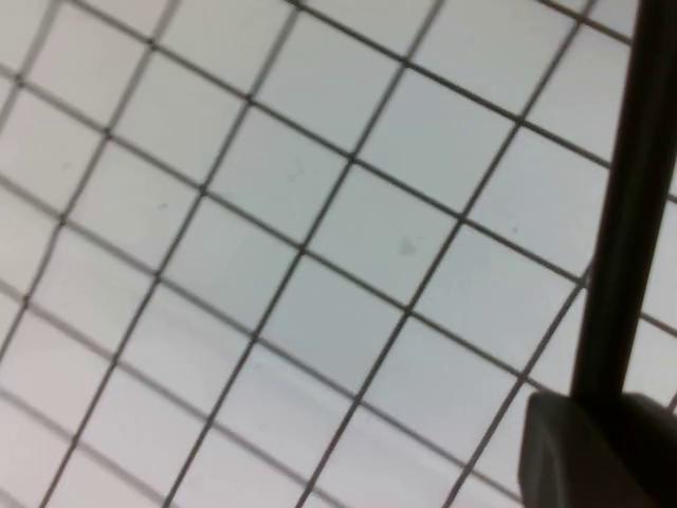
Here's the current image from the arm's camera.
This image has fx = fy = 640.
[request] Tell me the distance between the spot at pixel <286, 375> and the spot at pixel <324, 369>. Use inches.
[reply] 0.7 in
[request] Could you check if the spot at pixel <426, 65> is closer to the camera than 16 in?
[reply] Yes
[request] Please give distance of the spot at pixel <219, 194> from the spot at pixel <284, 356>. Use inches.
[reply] 2.9 in
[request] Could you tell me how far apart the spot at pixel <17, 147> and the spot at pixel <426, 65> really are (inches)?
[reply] 7.3 in
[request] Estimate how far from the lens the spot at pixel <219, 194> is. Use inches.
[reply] 10.7 in
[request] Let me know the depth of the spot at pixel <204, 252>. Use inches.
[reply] 10.8 in
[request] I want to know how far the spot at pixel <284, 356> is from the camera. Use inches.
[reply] 10.6 in
